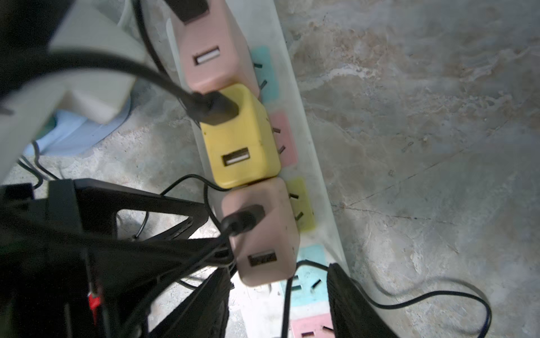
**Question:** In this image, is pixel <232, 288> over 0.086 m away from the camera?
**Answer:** yes

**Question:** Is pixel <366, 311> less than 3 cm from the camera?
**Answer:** no

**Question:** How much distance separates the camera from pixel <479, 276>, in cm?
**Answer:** approx. 13.8 cm

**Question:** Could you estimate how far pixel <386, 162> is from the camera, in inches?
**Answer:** approx. 5.7 in

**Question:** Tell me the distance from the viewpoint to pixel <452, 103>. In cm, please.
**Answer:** approx. 13.9 cm

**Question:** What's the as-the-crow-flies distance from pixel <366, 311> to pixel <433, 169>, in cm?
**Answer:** approx. 12.4 cm

